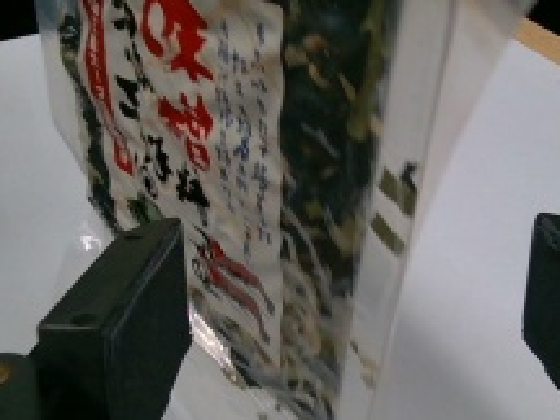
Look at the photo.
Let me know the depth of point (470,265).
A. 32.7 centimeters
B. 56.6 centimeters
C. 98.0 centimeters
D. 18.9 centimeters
A.

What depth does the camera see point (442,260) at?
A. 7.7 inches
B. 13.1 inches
B.

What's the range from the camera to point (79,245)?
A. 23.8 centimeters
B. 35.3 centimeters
B.

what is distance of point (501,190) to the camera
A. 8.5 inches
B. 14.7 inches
B.

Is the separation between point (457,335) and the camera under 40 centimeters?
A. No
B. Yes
B.

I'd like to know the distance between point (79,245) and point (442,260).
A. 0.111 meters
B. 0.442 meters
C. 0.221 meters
C.

